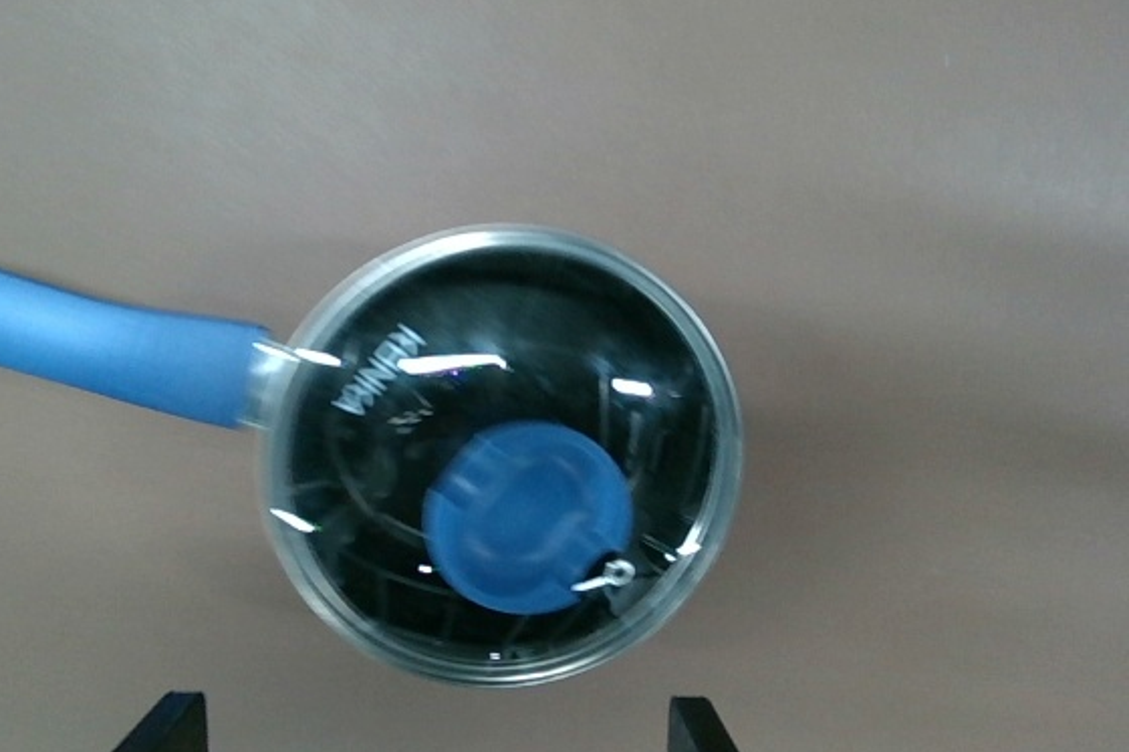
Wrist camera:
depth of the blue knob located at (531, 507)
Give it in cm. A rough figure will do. Approximately 23 centimeters.
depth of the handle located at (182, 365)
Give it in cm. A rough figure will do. Approximately 26 centimeters.
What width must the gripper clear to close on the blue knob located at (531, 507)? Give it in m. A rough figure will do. Approximately 0.06 meters.
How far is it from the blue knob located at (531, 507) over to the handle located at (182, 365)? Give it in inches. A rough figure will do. Approximately 5 inches.
